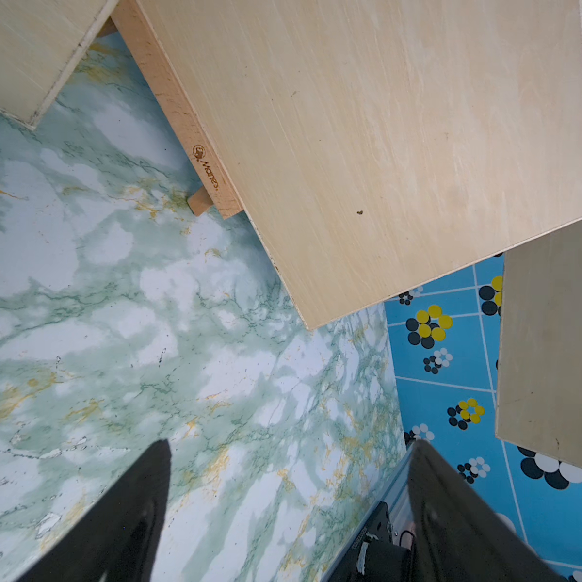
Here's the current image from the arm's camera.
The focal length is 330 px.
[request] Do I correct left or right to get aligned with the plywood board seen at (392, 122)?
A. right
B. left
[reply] A. right
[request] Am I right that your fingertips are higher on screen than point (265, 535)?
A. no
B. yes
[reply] B. yes
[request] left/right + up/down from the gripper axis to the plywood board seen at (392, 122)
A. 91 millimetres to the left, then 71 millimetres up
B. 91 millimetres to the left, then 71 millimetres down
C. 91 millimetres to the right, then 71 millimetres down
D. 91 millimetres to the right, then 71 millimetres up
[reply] D. 91 millimetres to the right, then 71 millimetres up
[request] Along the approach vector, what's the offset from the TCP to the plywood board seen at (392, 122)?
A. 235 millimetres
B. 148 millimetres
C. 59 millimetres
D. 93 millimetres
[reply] A. 235 millimetres
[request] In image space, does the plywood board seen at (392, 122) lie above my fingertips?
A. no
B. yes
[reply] B. yes
